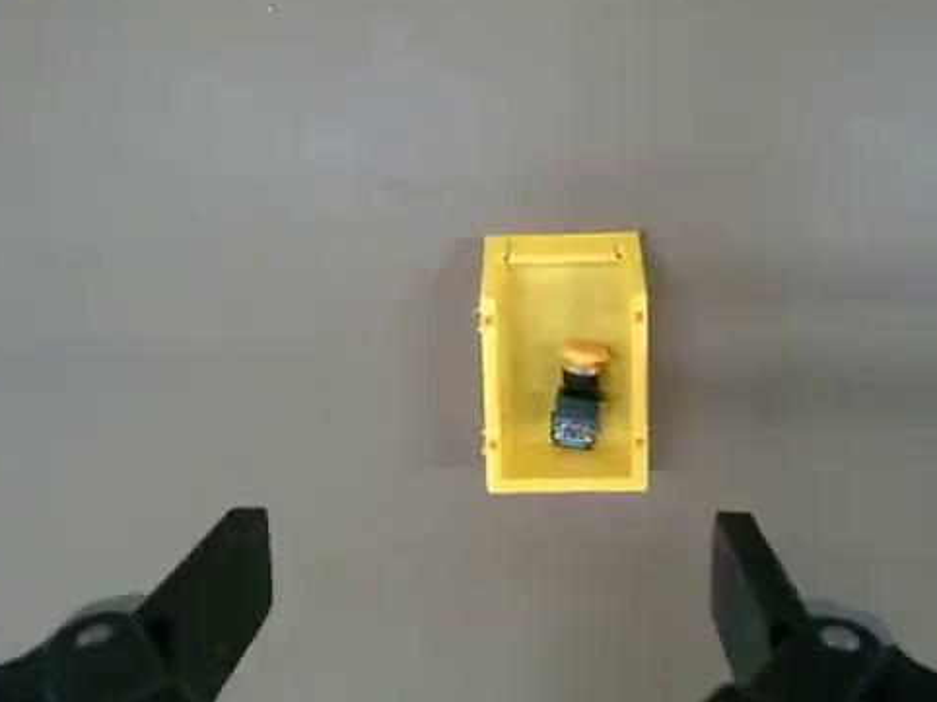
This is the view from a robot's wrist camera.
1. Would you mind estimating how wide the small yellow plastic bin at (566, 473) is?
11.8 centimetres
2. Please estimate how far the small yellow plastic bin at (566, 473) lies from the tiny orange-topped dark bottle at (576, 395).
6.1 centimetres
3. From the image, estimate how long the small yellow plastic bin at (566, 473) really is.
19.3 centimetres
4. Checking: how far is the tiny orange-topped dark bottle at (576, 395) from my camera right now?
58.3 centimetres
